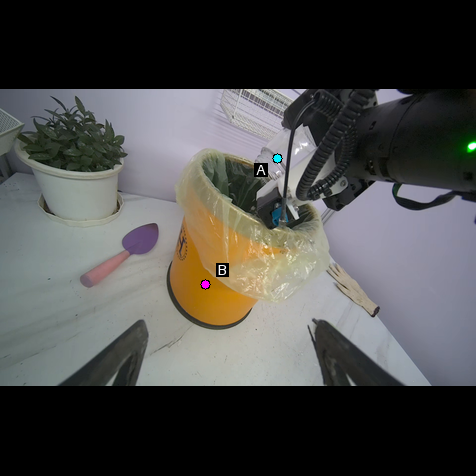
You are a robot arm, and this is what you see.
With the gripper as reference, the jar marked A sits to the right.
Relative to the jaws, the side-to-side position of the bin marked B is 4.7 centimeters to the left.
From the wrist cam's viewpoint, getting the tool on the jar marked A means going up.
